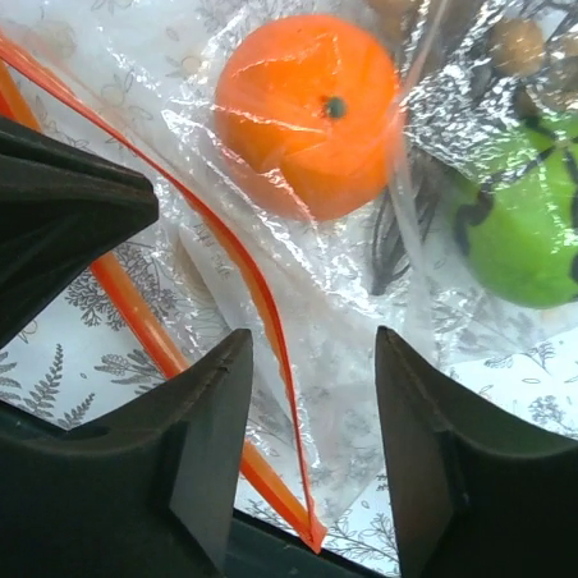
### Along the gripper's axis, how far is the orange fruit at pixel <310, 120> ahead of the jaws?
6.4 cm

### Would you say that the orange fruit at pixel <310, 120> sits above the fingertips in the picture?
yes

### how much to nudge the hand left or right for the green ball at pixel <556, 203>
8.6 cm right

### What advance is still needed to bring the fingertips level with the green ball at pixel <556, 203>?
5.4 cm

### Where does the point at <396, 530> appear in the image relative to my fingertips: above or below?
below

